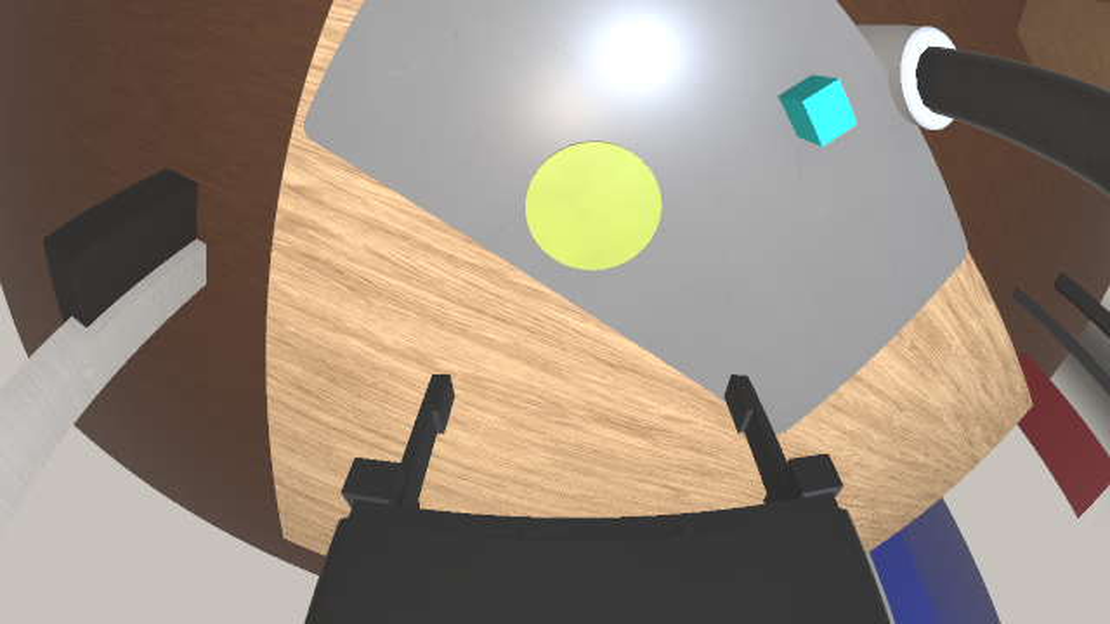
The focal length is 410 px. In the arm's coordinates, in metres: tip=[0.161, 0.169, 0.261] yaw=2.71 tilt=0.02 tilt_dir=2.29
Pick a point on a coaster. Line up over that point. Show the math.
Coaster: pixel (594, 205)
Spot straight below the gripper: (574, 204)
Gap right in the image ≈ 0.013 m
Gap up in the image ≈ 0.000 m
Image right, in the arm's axes = (cos(yaw), sin(yaw)) = (cos(2.71), sin(2.71)) = (-0.908, 0.418)
Image up, in the arm's axes = (-sin(yaw), cos(yaw)) = (-0.418, -0.908)
Move = gap right × image right + gap up × image up = 0.013 × (-0.908, 0.418) + 0.000 × (-0.418, -0.908) = (-0.012, 0.005) m
Target = tip + move = (0.161, 0.169) + (-0.012, 0.005) = (0.149, 0.174) m
Length of the move = √((-0.012)² + 0.005²) = 0.013 m
Lined up to begin with (within 0.02 m)? 0.013 < 0.02, so yes
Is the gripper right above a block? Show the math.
Block: pixel (817, 110)
Spot straight below the gripper: (574, 204)
Gap right in the image ≈ 0.159 m
Gap up in the image ≈ 0.090 m
Image right, in the arm's axes = (cos(yaw), sin(yaw)) = (cos(2.71), sin(2.71)) = (-0.908, 0.418)
Image up, in the arm's axes = (-sin(yaw), cos(yaw)) = (-0.418, -0.908)
Move = gap right × image right + gap up × image up = 0.159 × (-0.908, 0.418) + 0.090 × (-0.418, -0.908) = (-0.182, -0.015) m
Target = tip + move = (0.161, 0.169) + (-0.182, -0.015) = (-0.021, 0.154) m
Length of the move = √((-0.182)² + (-0.015)²) = 0.183 m
Lined up (within 0.02 m)? 0.183 ≥ 0.02, so no
